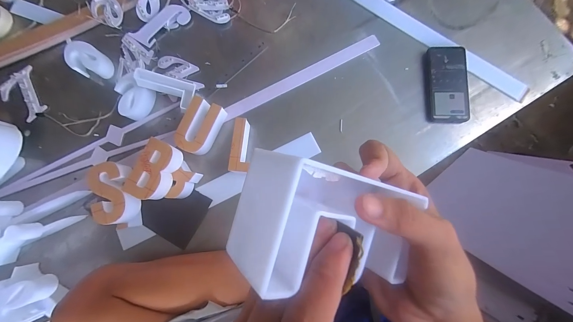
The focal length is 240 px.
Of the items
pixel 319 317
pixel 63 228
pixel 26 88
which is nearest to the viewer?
pixel 319 317

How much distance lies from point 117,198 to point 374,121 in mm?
526

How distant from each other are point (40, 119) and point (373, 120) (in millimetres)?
759

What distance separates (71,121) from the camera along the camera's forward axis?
0.547 m

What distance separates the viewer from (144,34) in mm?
571

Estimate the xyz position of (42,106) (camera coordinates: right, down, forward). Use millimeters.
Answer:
(-566, -127, 559)

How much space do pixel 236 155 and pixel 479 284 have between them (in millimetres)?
1012

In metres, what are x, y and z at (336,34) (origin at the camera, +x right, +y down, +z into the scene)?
(0.116, -0.294, 0.561)

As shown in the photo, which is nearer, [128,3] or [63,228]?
[63,228]

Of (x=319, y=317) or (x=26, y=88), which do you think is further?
(x=26, y=88)

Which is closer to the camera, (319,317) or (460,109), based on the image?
(319,317)

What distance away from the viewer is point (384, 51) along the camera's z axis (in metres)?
0.544

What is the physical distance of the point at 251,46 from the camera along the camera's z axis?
1.838ft

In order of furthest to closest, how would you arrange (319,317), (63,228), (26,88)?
1. (26,88)
2. (63,228)
3. (319,317)

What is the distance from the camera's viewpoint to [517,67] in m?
0.540

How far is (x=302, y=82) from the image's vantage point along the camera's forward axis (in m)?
0.537

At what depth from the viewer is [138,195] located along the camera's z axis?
1.425ft

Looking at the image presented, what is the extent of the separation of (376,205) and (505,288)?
108.3cm

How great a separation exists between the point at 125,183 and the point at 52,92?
0.358 m

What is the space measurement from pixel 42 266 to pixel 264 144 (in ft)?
1.754

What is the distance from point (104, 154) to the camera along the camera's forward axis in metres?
0.533

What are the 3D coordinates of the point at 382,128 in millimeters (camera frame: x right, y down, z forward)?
(211, -73, 529)

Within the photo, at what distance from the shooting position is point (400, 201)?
0.399ft
